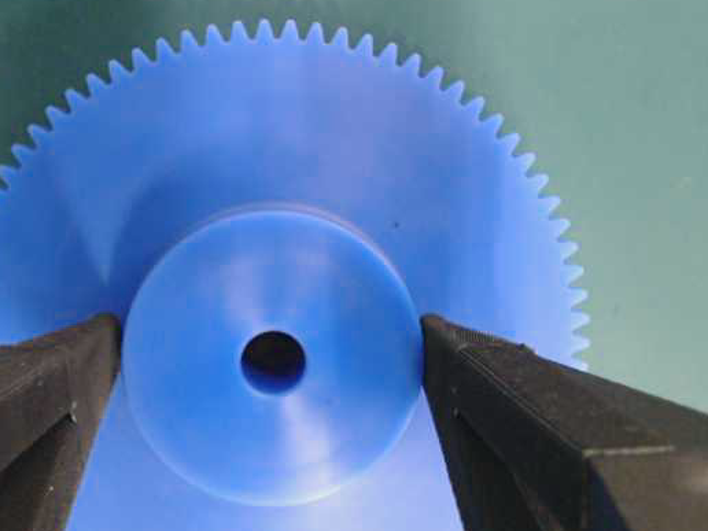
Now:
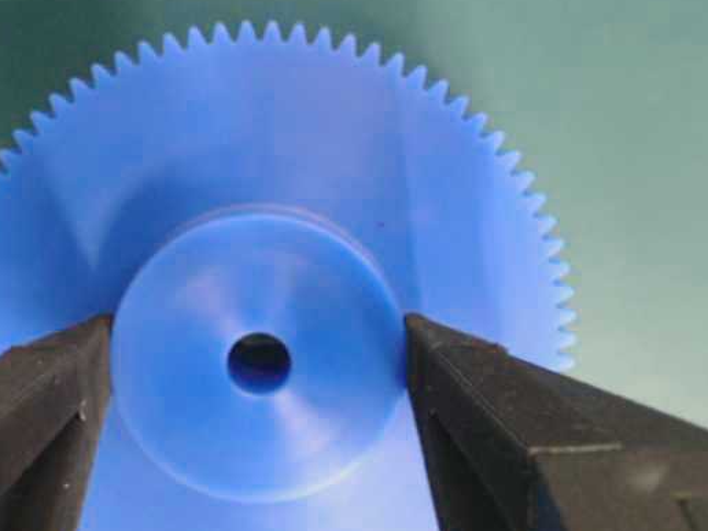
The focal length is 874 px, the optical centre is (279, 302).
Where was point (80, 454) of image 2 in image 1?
moved
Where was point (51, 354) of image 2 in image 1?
moved
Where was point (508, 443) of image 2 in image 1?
on the gripper
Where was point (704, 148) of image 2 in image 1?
out of view
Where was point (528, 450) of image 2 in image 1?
on the gripper
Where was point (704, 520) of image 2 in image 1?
on the gripper
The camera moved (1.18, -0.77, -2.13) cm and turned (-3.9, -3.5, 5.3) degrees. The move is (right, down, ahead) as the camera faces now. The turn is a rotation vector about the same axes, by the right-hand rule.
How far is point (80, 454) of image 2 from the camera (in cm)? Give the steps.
In image 1: it moved, so can't triangulate
Estimated depth ≈ 14.9 cm
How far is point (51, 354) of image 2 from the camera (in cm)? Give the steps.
In image 1: it moved, so can't triangulate
Estimated depth ≈ 13.6 cm
